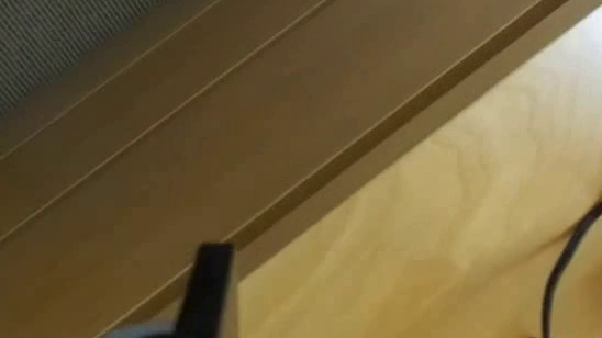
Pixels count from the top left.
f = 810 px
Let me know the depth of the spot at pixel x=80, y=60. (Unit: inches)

The depth is 38 in.

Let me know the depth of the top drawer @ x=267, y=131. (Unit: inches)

The depth is 17 in.

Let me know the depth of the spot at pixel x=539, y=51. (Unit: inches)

The depth is 13 in.

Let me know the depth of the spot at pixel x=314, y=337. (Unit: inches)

The depth is 13 in.

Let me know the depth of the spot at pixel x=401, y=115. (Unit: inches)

The depth is 14 in.

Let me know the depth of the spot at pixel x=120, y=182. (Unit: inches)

The depth is 20 in.

